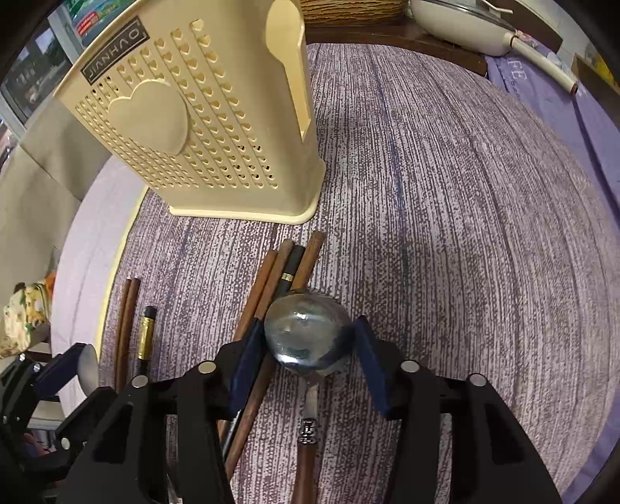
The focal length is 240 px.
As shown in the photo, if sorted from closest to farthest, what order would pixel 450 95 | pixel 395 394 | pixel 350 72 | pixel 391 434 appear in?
pixel 395 394
pixel 391 434
pixel 450 95
pixel 350 72

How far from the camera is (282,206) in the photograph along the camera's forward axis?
0.148 meters

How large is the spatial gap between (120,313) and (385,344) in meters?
0.199

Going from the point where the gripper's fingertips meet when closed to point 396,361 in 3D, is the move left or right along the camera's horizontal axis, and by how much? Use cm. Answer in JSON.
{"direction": "right", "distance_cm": 3.2}

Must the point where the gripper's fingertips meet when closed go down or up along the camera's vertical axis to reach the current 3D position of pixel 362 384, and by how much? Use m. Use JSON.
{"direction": "down", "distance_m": 0.030}

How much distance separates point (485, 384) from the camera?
58 mm

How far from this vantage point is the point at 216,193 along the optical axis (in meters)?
0.145

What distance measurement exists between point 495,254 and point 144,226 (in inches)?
11.53

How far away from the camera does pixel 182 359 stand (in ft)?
0.440

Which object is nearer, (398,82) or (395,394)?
(395,394)

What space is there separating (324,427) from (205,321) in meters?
0.099

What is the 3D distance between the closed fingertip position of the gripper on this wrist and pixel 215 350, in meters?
0.064

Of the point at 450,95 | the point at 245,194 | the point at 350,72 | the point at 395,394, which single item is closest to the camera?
the point at 395,394

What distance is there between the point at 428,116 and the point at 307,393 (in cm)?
26.0

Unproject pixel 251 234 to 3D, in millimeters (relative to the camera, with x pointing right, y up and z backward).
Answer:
(-41, 18, -162)

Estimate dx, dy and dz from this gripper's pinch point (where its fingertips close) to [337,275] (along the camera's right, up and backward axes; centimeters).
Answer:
(1.5, 2.8, -1.2)

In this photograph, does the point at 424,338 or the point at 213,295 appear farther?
the point at 213,295

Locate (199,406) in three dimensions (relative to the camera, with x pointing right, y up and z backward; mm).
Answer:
(-33, -43, -56)

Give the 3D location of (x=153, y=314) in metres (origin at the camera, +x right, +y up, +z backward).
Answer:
(-0.117, -0.040, -0.148)

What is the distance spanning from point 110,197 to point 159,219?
0.465ft

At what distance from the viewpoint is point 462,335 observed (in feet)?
0.371

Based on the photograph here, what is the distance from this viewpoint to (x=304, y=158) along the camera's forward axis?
123 millimetres

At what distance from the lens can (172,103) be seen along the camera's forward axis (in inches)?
2.83

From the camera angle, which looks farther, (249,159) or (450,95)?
(450,95)

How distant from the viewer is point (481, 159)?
0.158m

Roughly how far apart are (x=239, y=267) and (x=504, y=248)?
187mm

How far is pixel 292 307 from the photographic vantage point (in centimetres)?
11.3
